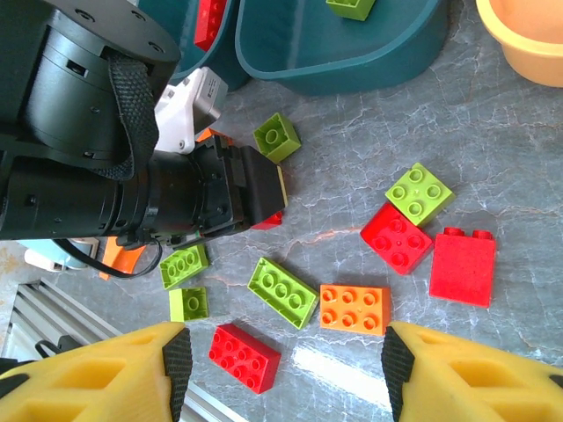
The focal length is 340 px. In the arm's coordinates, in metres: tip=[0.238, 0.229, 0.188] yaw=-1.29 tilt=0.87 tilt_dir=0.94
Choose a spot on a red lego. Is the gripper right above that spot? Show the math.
Red lego: at (209, 22)
Spot straight below the gripper: (437, 301)
Gap right in the picture: about -0.193 m
Gap up in the picture: about 0.283 m
Picture right, in the arm's axes = (cos(yaw), sin(yaw)) = (cos(-1.29), sin(-1.29)) = (0.277, -0.961)
Picture up, in the arm's axes = (-sin(yaw), cos(yaw)) = (0.961, 0.277)
Move = gap right * picture right + gap up * picture up = -0.193 * (0.277, -0.961) + 0.283 * (0.961, 0.277) = (0.219, 0.264) m
Goal = tip + move = (0.238, 0.229) + (0.219, 0.264) = (0.457, 0.493) m
Length of the move = sqrt(0.219^2 + 0.264^2) = 0.343 m
Lined up (within 0.02 m)? 0.343 >= 0.02, so no
